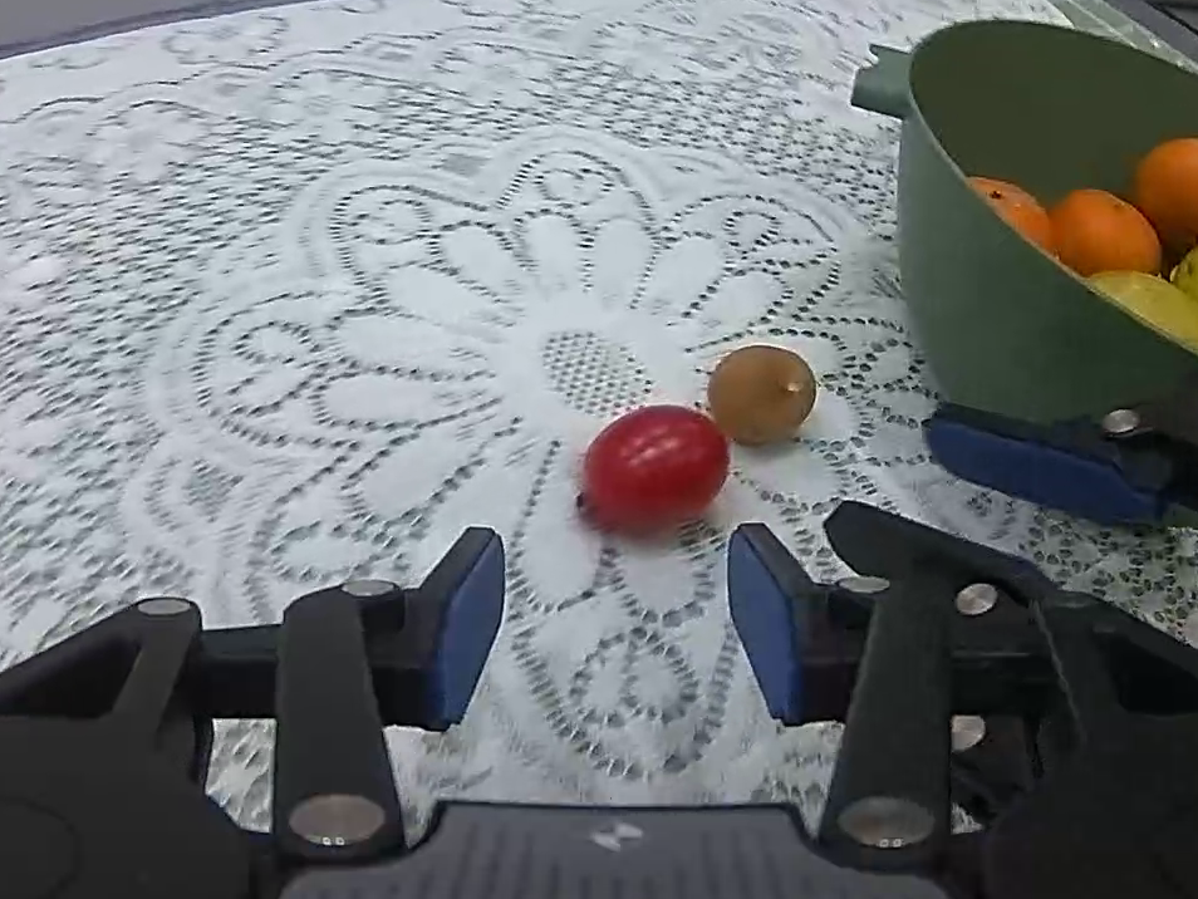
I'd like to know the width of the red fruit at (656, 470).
3.4 centimetres
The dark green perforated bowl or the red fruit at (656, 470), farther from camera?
the dark green perforated bowl
